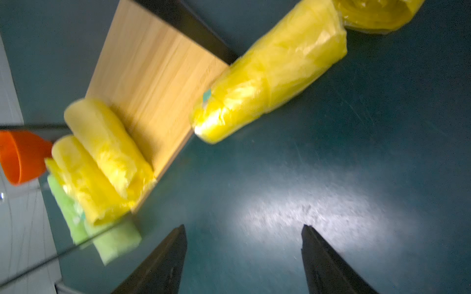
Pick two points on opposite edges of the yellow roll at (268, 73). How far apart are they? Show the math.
True size ≈ 5.2 cm
Endpoints: (248, 49), (290, 99)
Size in the image = √((290 - 248)² + (99 - 49)²) = 65 px
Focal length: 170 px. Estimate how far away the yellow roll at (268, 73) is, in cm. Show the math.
Distance from the camera = focal length · true size / size in the image = 170 · 5.2 / 65 = 13.6 cm
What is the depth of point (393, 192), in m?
0.141
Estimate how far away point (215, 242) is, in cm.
22.3
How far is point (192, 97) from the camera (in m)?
0.205
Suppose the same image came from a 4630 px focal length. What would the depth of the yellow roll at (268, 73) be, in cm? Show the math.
Distance from the camera = focal length · true size / size in the image = 4630 · 5.2 / 65 = 370.4 cm
